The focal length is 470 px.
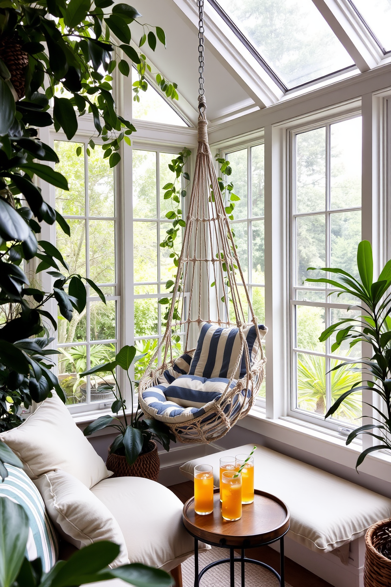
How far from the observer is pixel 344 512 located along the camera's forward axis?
2182mm

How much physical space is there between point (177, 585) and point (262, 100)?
9.22 feet

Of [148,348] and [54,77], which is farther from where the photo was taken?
[148,348]

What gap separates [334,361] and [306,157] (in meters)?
1.29

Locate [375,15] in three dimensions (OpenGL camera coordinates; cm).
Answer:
(91, 140, -238)

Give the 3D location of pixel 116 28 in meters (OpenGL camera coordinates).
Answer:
(-0.16, 0.52, -0.93)

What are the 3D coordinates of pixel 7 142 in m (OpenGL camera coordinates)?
(-0.25, 0.20, -0.62)

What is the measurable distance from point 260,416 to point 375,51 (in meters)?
2.28

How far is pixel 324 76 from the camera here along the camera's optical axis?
2.78 m

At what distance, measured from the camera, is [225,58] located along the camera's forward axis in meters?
3.07

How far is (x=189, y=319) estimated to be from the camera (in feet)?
11.1

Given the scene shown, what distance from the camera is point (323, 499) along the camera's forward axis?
2.31 metres

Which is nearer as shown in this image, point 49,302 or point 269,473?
point 269,473

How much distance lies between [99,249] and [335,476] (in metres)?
2.13

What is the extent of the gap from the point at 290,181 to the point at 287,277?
63cm

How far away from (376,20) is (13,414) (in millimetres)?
2603

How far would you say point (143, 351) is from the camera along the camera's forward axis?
3.59 metres

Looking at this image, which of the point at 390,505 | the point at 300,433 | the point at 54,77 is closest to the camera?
the point at 54,77

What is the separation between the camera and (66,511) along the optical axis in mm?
1580

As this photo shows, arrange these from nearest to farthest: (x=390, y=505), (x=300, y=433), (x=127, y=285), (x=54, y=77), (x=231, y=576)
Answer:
(x=54, y=77)
(x=231, y=576)
(x=390, y=505)
(x=300, y=433)
(x=127, y=285)

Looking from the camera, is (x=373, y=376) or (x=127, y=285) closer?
(x=373, y=376)

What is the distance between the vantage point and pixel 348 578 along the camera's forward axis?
7.46 feet

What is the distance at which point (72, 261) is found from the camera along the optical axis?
10.8ft
